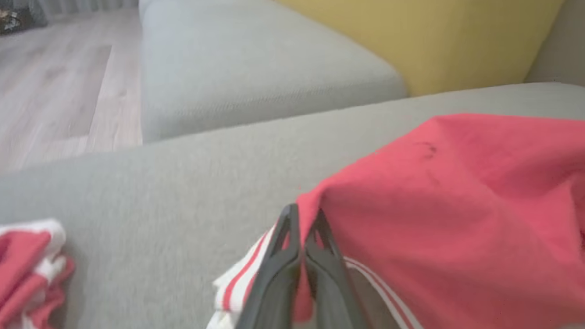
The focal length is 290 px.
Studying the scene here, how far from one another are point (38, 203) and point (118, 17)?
9.853ft

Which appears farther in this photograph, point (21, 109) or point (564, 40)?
point (21, 109)

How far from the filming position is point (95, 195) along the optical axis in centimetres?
27.1

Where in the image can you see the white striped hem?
[243,282]

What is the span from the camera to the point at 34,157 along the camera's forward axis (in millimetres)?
943

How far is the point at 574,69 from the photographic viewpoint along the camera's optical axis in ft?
2.045

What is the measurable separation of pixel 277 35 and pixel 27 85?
4.736 ft

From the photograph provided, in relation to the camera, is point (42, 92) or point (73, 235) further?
point (42, 92)

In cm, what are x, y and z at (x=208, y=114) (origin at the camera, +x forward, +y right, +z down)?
(50.9, -14.6, -8.7)

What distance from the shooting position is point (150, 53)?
0.717 m

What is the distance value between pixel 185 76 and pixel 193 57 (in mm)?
80

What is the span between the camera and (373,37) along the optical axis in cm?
78.4

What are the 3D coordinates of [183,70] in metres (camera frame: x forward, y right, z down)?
(0.580, -0.214, -0.185)

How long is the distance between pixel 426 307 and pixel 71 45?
253.4cm

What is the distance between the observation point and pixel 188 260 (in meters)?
0.207

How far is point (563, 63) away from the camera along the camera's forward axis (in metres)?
0.640

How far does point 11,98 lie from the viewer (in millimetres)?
1309

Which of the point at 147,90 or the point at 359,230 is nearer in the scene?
the point at 359,230
